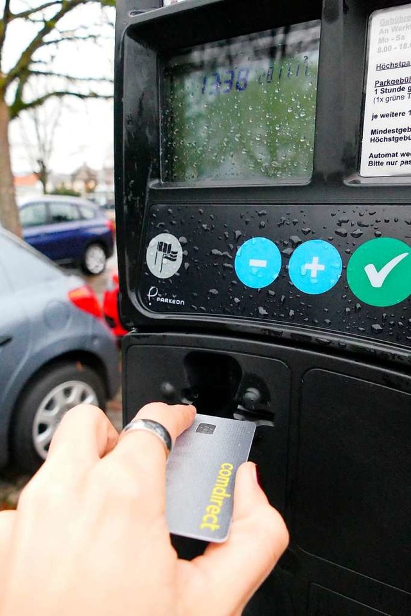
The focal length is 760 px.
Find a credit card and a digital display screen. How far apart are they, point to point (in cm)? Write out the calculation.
Credit card: pixel (205, 476), depth ≈ 46.5 cm
Digital display screen: pixel (242, 109), depth ≈ 54.3 cm
Difference in the image plane ≈ 24.6 cm
Depth difference = 54.3 − 46.5 = 7.8 cm
Distance = √(difference in the image plane² + depth difference²) = √(24.6² + 7.8²) = 25.8 cm
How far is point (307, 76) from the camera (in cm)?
51.3
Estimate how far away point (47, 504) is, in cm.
37.6
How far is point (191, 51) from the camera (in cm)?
56.2
